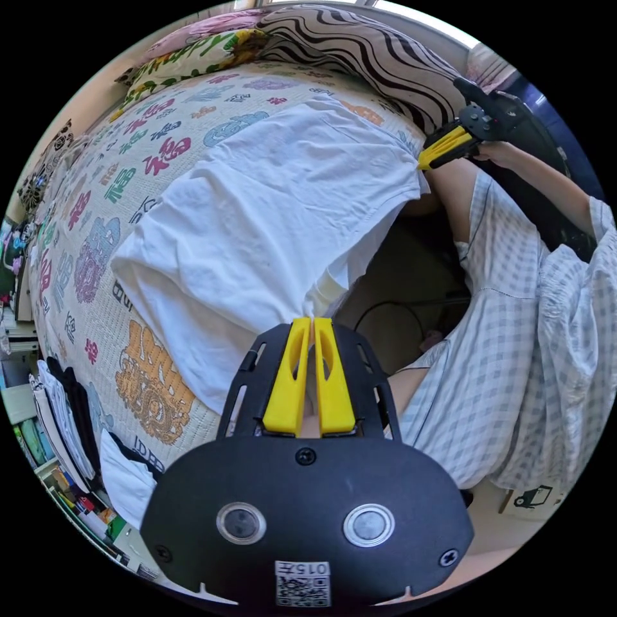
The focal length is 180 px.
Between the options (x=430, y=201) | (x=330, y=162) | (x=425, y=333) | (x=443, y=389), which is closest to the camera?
(x=443, y=389)

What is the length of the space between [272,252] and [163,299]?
168mm

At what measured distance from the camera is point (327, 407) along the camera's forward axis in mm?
67

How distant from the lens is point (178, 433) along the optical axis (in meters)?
0.189

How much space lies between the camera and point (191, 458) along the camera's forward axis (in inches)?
1.59

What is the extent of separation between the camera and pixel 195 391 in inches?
7.60

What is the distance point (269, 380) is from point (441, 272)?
109.6 cm

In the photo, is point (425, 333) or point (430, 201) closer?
point (430, 201)

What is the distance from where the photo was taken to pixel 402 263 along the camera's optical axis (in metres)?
0.818

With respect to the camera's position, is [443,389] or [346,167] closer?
[443,389]

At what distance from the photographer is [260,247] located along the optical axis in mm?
214

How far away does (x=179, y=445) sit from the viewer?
18.8 cm

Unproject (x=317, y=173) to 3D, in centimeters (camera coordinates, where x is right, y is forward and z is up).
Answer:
(0.9, 23.3, 22.3)

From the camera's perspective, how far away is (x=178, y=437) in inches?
7.42

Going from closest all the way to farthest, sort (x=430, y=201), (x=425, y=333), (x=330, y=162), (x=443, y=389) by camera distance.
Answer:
(x=443, y=389), (x=330, y=162), (x=430, y=201), (x=425, y=333)

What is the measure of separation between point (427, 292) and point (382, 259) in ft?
0.991

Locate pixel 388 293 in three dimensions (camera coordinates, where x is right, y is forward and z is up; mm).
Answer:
(365, 805, 103)

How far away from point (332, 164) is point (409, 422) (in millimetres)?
384

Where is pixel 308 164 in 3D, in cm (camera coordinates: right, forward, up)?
(-0.5, 23.2, 24.4)

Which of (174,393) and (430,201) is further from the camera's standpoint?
(430,201)

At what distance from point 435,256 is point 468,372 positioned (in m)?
0.915

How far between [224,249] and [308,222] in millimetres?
120

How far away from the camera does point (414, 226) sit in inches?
30.96
